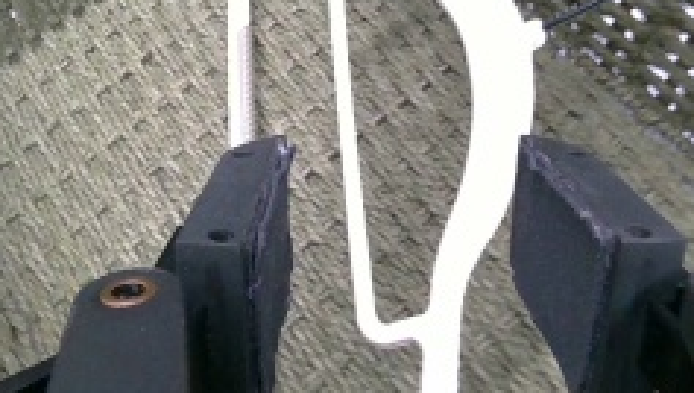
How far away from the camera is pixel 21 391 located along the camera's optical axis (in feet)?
0.230

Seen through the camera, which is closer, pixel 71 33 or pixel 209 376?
pixel 209 376

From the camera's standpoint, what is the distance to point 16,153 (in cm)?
29.6

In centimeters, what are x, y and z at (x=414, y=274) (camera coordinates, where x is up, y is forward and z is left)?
(-3.0, 24.6, -2.6)

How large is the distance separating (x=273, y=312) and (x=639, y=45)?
0.666 feet

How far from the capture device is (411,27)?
0.942ft

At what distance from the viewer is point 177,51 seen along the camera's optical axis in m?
0.304

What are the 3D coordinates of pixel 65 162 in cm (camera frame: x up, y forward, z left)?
(1.5, 29.0, 12.7)

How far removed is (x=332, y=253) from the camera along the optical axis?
0.254 m

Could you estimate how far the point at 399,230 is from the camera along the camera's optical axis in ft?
0.830

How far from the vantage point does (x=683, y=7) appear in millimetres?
205

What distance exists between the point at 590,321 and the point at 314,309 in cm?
17.2

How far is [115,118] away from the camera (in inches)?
11.60

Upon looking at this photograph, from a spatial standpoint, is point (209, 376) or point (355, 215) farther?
point (355, 215)

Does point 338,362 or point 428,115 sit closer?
point 338,362

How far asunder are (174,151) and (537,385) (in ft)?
0.585

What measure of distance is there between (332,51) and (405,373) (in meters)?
0.145

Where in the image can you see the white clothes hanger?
(475,133)
